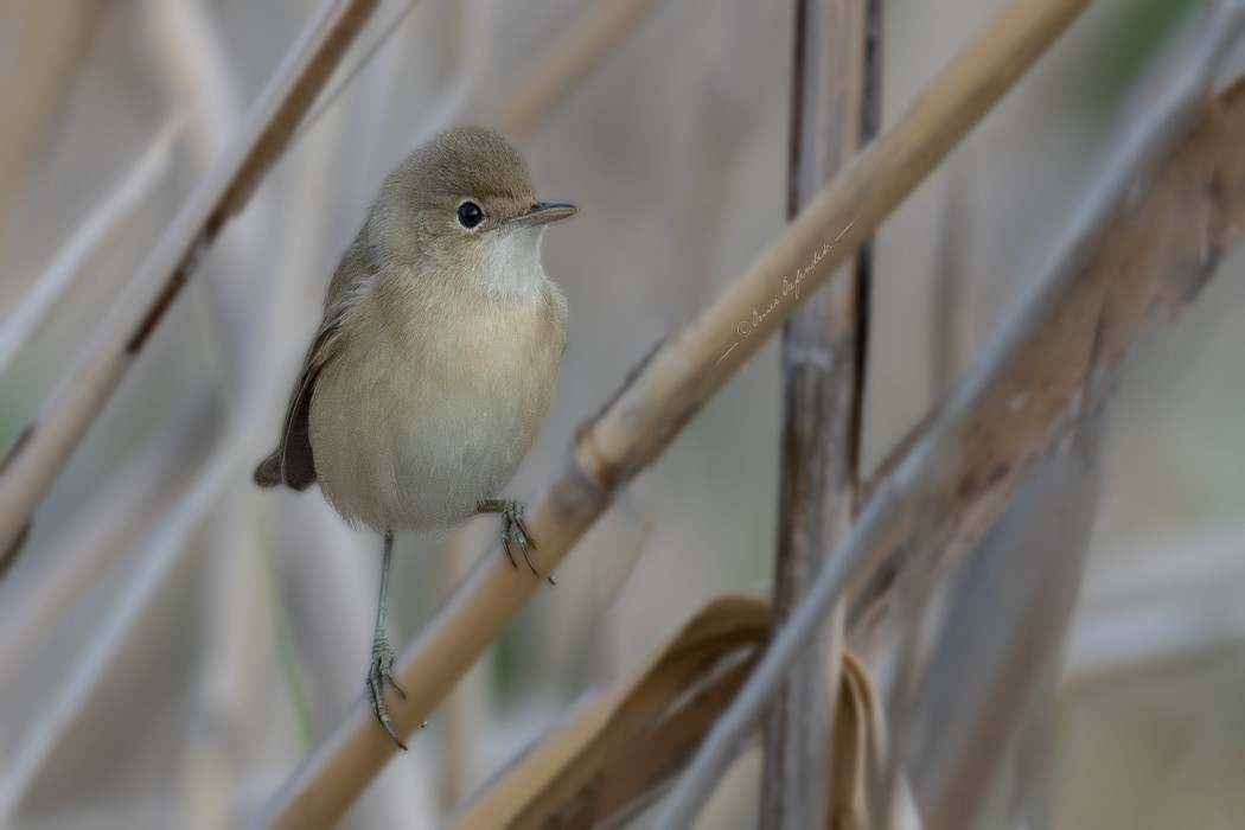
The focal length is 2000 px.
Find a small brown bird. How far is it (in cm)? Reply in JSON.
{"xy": [429, 356], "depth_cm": 30.3}
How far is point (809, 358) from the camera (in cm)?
38.8
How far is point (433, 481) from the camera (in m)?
0.289
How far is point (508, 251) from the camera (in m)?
0.308
